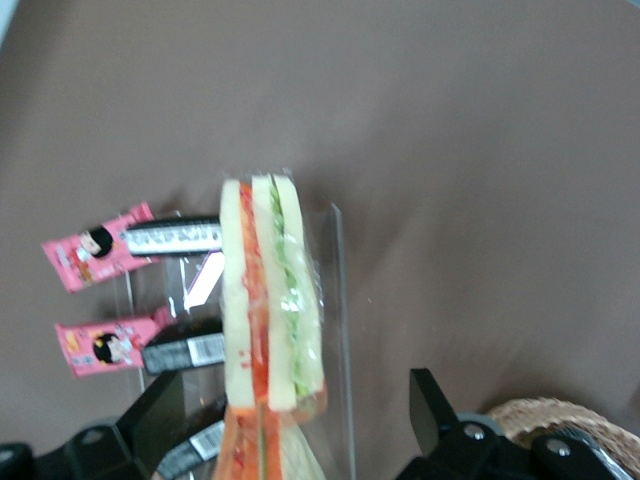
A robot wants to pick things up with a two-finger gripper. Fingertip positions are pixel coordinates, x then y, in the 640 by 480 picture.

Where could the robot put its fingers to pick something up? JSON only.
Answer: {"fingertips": [[211, 315], [332, 297]]}

